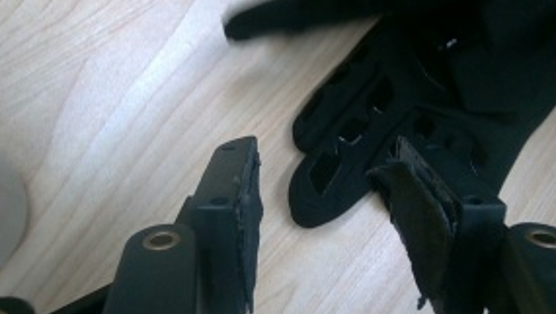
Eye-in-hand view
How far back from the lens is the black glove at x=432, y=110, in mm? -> Estimated at 200 millimeters.
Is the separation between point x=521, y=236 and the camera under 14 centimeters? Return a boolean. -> True
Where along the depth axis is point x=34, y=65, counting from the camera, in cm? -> Depth: 18.8 centimeters.
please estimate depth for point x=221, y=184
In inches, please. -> 3.5 inches, roughly.
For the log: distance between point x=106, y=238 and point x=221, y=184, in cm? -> Around 10.4 centimeters.
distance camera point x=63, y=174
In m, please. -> Around 0.176 meters.
